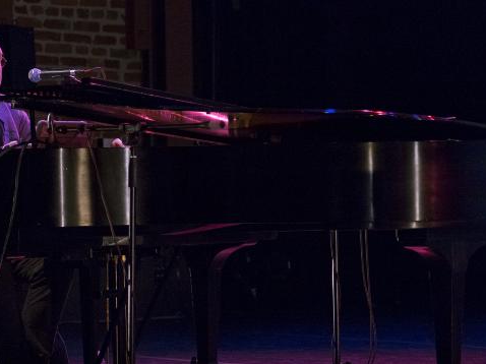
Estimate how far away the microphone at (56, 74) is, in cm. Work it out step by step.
Opposite edges: (27, 75), (77, 75)
True span across the line of sight ≈ 14.2 cm
Span in pixels = 77 - 27 = 50 px
Focal length ≈ 2270 px
Depth = focal length × true span / span in pixels = 2270 × 14.2 / 50 = 644.7 cm
